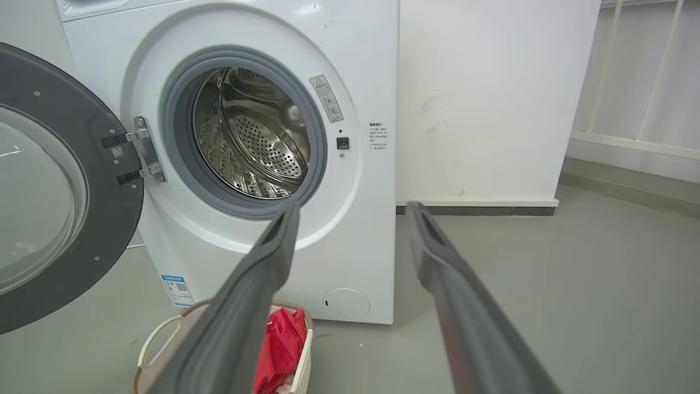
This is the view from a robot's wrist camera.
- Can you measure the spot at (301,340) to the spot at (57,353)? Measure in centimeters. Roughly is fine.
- approx 70 cm
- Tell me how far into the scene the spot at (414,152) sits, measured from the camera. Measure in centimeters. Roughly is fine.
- Depth: 109 cm.
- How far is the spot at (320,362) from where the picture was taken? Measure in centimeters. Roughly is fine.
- The camera is 63 cm from the spot at (320,362).
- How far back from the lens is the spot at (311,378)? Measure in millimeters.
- Depth: 592 mm.
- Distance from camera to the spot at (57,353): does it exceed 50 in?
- No.
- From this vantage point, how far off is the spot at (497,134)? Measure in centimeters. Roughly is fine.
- I'd estimate 101 cm.
